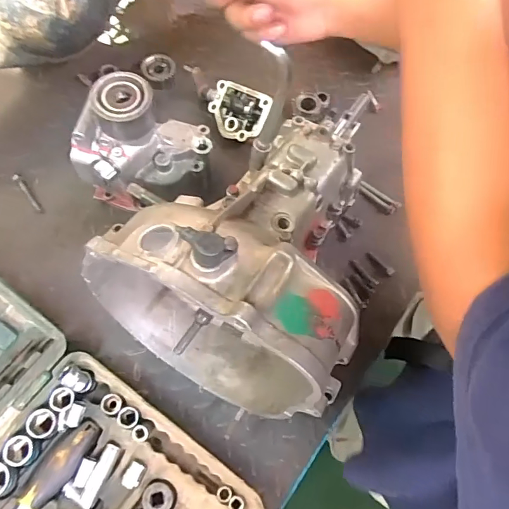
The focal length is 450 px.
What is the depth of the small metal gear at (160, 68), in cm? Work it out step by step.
Opposite edges: (139, 68), (176, 68)
Actual size ≈ 6.2 cm
Apparent size = 176 − 139 = 37 px
Depth = focal length × actual size / apparent size = 450 × 6.2 / 37 = 75.4 cm
